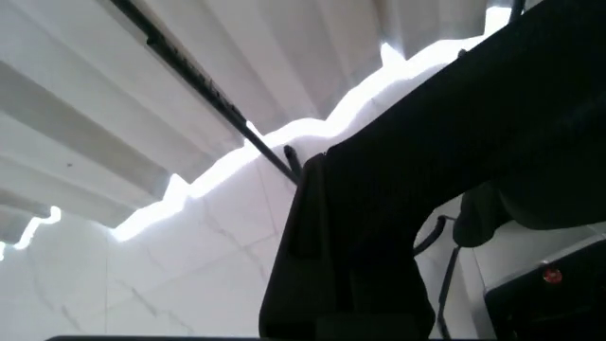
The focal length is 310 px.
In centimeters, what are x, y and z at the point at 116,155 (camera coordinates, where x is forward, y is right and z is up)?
(118.8, -71.1, 6.7)

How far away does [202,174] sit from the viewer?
1253 mm

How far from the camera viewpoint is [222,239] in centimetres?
113.0

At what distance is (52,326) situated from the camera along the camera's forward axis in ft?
4.151

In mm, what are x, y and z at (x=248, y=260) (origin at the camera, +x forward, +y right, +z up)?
(1070, -179, -304)

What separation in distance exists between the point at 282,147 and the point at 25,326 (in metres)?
1.341

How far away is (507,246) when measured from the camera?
0.621 meters

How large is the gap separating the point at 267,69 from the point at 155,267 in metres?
0.865

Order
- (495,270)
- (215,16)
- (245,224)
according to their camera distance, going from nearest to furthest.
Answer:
(495,270), (215,16), (245,224)

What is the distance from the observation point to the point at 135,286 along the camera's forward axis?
1.199m

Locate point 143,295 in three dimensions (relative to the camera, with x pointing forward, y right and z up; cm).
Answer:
(118.1, -60.5, -47.3)

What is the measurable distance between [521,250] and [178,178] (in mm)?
1174

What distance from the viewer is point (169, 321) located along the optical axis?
111.2cm

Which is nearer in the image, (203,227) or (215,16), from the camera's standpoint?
(215,16)

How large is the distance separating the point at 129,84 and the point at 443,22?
1.068m

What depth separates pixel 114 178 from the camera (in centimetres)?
128.0

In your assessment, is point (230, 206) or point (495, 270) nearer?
point (495, 270)

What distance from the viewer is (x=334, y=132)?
3.836 ft

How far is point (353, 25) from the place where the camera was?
979 millimetres

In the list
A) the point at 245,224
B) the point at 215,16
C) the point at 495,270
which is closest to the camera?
the point at 495,270

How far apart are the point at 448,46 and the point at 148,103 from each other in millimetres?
1093

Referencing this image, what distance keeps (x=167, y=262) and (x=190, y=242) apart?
12.7 cm
